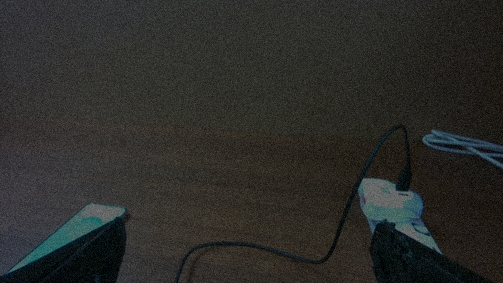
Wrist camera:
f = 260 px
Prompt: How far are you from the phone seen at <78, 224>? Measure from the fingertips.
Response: 35.3 cm

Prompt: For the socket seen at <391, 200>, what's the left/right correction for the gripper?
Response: Right by 18.0 cm

